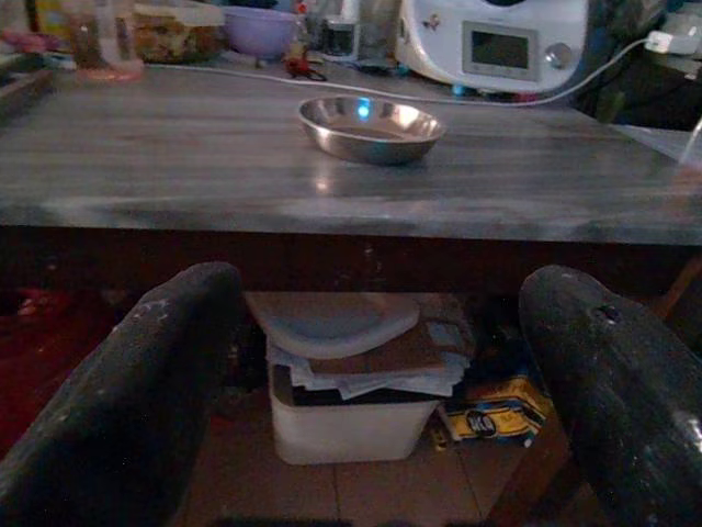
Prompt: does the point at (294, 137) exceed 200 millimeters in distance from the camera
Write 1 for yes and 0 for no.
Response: 1

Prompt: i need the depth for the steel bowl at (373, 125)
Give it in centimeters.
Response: 45.1 centimeters

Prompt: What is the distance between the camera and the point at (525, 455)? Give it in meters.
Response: 0.676 meters

